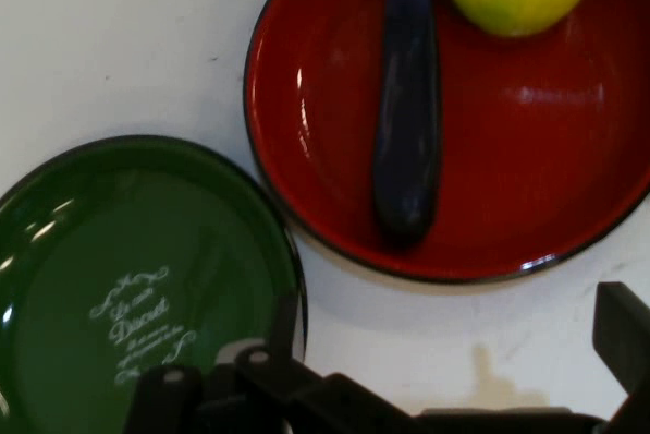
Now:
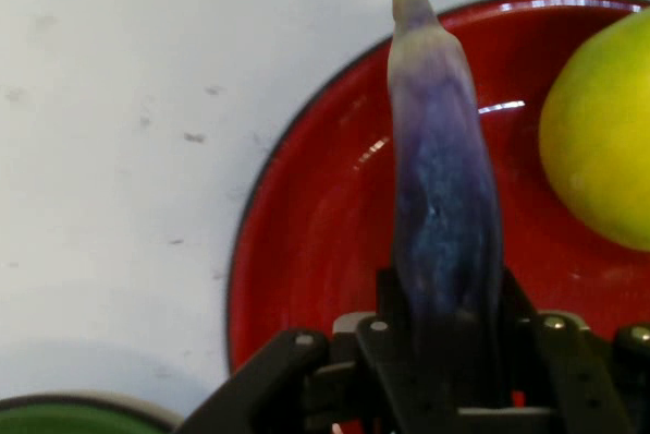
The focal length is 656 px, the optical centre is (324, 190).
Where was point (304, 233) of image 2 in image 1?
[296, 46]
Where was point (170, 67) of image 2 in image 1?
out of view
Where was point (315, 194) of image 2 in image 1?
[303, 21]
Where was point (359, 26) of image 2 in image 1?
out of view
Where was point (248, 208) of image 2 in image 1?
[259, 21]
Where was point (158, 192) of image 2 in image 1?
[202, 30]
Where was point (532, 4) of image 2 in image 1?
out of view
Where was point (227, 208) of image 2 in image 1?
[247, 38]
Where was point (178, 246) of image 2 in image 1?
[215, 62]
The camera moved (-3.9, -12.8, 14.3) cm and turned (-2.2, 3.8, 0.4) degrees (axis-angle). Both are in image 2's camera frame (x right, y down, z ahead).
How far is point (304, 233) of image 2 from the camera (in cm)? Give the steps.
Same point in image 1: (296, 46)
Lens distortion: small
With the camera's turn undone = (296, 46) rotated by (2.2, -3.8, -0.4) degrees = (251, 19)
Parallax in y = 19 - 233 = -214 px
Pixels from centre = 19 - 190 = -171 px
Depth = (focal length * move down - pixels from centre * move ahead) / parallax = (656 * (-12.8) - (-171) * 14.3) / (-214) = (-8396.8 - (-2445.3)) / (-214) = -5951.5 / (-214) = 27.8 cm
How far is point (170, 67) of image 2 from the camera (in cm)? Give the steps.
Same point in image 1: out of view, so can't triangulate
Depth ~ 31.7 cm
